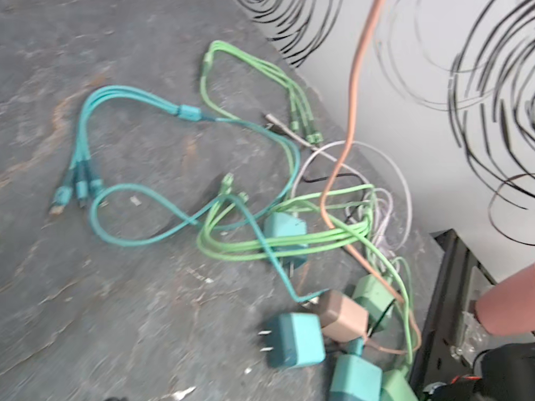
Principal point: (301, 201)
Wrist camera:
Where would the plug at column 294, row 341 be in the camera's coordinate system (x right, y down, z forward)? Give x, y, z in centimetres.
[-0.5, 10.1, 29.4]

